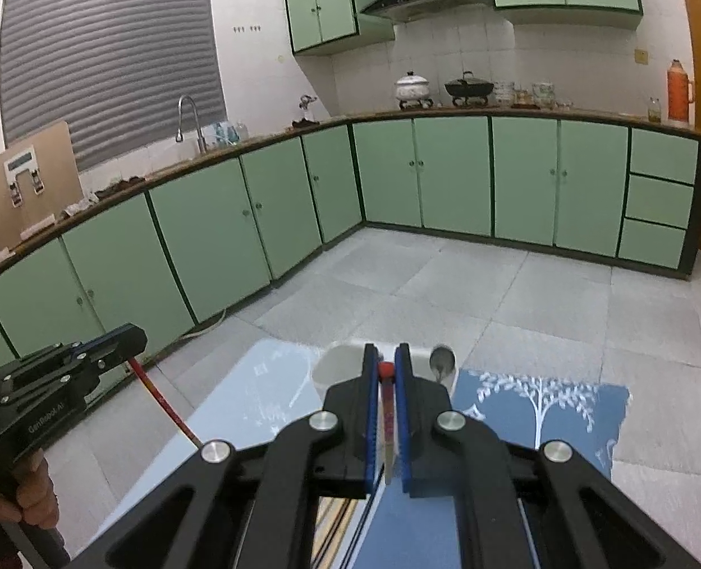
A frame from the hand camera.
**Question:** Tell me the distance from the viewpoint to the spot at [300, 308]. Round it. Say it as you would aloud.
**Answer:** One hundred sixty-seven centimetres.

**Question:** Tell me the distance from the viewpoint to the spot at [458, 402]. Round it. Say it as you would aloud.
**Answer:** Forty-three centimetres.

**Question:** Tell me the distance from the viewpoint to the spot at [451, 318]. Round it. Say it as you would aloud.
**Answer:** One hundred forty centimetres.

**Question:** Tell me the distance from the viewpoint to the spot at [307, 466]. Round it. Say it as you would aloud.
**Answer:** Six centimetres.

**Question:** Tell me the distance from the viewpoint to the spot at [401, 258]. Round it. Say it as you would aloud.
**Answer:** One hundred ninety-four centimetres.

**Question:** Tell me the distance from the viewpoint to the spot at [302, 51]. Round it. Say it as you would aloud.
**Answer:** Two hundred fourteen centimetres.

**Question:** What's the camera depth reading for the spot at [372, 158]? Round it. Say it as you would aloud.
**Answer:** Two hundred eleven centimetres.

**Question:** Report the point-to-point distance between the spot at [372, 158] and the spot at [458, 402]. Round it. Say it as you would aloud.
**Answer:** One hundred ninety-four centimetres.

